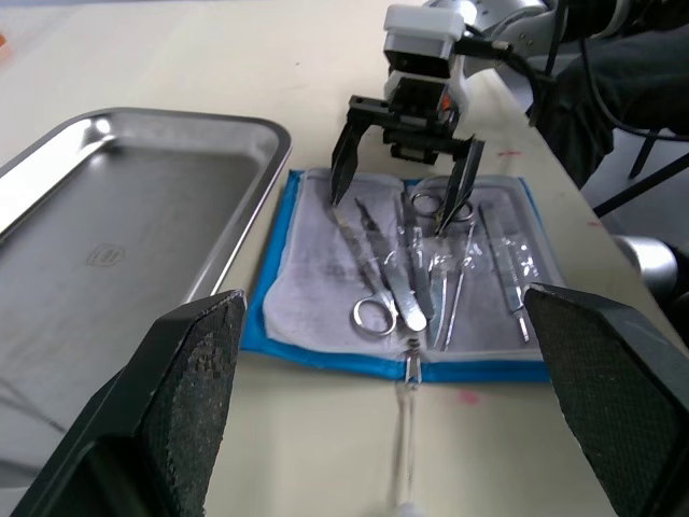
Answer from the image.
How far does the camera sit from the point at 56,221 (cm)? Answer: 31.9 cm.
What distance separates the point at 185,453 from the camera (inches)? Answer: 2.6 in.
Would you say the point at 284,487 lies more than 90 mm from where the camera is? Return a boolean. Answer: True
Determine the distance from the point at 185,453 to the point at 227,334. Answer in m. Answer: 0.028 m.
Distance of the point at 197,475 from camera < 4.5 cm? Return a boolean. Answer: False
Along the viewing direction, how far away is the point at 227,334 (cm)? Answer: 9.0 cm.
